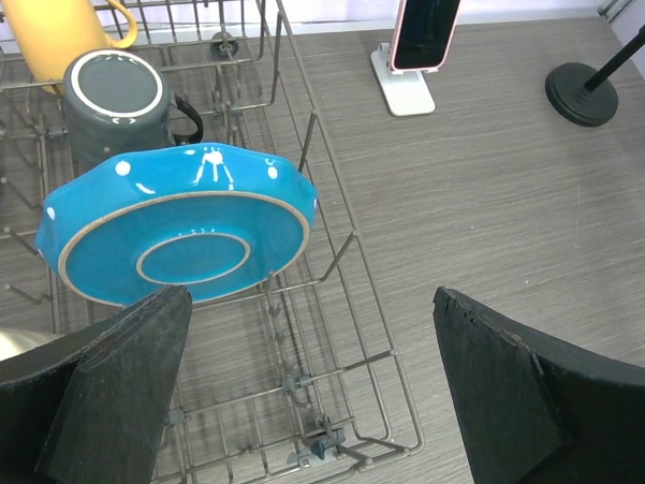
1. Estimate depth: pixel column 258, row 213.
Its depth is about 10.7 inches.
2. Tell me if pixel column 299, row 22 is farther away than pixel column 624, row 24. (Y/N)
N
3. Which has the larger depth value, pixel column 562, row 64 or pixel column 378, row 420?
Pixel column 562, row 64 is further away.
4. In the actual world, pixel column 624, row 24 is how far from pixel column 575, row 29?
About 4.7 inches, straight-line.
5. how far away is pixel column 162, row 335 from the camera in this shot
Approximately 4.8 inches.
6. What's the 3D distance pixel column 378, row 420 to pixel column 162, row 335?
Best guess: 13.6 inches.
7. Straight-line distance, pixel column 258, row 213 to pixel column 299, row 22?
Roughly 18.4 inches in a straight line.
